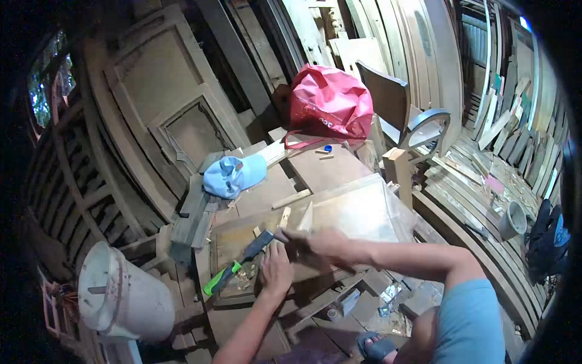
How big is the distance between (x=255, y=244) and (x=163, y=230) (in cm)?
65.1

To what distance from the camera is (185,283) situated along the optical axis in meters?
0.576

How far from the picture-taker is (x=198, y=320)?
417 millimetres

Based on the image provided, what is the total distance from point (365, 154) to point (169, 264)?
983mm

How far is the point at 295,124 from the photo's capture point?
0.837 meters

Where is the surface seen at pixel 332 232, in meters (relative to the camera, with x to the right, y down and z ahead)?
(0.086, 0.105, 0.375)

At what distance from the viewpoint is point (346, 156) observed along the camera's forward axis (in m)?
0.703

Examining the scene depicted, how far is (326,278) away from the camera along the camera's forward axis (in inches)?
16.34

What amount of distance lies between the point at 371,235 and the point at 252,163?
51.3 cm

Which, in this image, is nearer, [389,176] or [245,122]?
[389,176]

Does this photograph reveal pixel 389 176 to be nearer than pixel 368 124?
No

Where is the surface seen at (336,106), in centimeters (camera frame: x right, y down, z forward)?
(19.2, -31.9, 73.2)

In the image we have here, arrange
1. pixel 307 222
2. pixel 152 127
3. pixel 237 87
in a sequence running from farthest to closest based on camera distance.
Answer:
pixel 237 87 > pixel 152 127 > pixel 307 222

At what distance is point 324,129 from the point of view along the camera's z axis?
30.97 inches

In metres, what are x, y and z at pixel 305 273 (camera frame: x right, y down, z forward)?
(0.035, 0.222, 0.416)

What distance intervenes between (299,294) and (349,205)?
276 millimetres

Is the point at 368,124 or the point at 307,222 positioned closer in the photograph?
the point at 307,222

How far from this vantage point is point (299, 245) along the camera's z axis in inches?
15.85

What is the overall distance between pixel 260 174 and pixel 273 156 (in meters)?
0.091

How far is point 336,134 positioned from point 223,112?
53.2cm

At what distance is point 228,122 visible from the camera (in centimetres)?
83.7

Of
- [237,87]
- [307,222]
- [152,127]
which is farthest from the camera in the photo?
[237,87]

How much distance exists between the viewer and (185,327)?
1.312 ft
